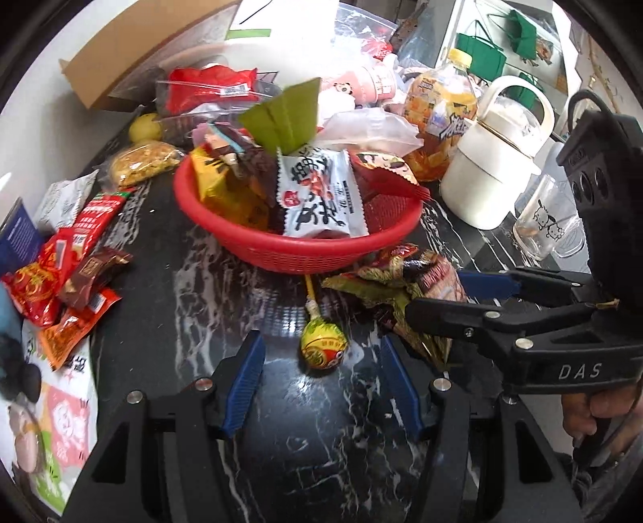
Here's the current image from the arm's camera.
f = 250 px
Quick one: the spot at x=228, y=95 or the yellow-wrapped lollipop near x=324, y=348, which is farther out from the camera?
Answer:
spot at x=228, y=95
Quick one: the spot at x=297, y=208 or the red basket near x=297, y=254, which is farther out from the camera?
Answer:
spot at x=297, y=208
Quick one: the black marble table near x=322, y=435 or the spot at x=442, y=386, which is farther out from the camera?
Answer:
black marble table near x=322, y=435
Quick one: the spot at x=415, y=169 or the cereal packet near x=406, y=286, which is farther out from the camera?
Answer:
spot at x=415, y=169
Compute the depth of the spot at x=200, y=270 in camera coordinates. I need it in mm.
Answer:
164
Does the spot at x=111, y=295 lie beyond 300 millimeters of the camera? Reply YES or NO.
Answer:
NO
